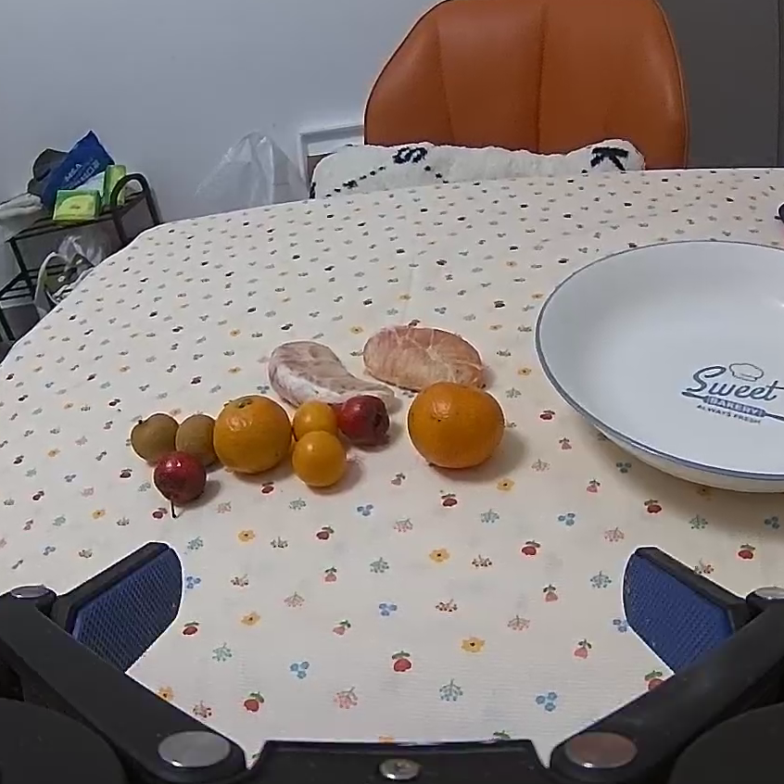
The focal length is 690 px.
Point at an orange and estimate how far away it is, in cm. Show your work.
Position in the image: (453, 423)
Edges: (408, 416), (501, 438)
Size in pixels = √((501 − 408)² + (438 − 416)²) = 96 px
True size ≈ 4.2 cm
Distance from the camera = focal length × true size ÷ size in pixels = 690 × 4.2 ÷ 96 = 30.2 cm
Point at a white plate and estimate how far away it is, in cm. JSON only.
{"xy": [737, 364], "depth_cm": 33.5}
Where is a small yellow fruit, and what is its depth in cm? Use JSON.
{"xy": [320, 457], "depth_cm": 31.1}
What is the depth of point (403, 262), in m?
0.506
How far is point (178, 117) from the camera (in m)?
1.833
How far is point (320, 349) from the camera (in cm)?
40.0
